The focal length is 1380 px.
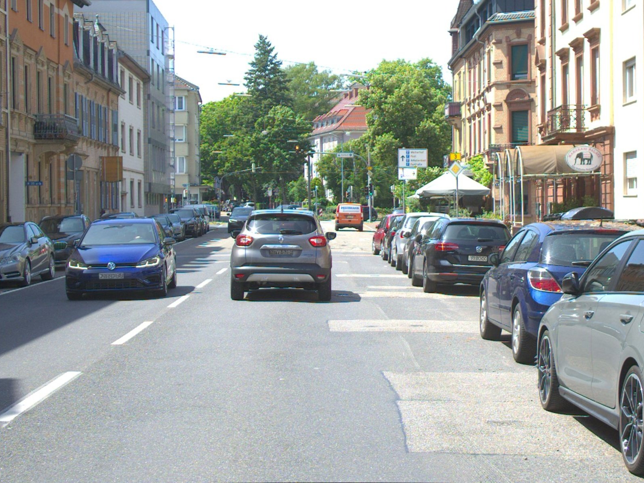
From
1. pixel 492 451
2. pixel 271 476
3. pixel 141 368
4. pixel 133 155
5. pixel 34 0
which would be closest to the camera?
pixel 271 476

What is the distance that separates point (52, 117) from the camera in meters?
54.2

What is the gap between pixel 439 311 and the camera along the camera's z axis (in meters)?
22.2

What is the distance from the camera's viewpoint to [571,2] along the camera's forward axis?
169 ft

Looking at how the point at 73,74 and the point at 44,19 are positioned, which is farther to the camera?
the point at 73,74

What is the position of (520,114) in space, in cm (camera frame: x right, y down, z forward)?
(1018, -647, 7071)

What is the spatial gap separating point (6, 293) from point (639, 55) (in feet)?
71.2

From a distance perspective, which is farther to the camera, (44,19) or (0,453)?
(44,19)

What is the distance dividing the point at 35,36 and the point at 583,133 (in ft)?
64.7

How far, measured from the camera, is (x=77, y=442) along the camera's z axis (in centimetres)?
916

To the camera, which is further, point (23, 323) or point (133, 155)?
point (133, 155)

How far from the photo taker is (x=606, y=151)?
43536 mm

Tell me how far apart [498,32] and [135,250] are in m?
50.6

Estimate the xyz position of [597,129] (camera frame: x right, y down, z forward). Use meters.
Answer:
(9.34, -3.78, 46.67)

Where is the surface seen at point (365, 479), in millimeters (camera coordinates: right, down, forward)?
(255, 1381, 8047)

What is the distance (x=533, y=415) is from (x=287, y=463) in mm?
2952

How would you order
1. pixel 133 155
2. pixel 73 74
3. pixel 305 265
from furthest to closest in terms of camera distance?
pixel 133 155, pixel 73 74, pixel 305 265

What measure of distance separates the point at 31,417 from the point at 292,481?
300cm

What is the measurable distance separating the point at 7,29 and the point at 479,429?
3747 centimetres

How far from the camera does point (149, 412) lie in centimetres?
1060

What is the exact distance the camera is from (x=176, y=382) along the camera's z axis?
12.6 metres

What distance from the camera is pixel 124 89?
72.0 meters

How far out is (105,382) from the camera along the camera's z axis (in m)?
12.4
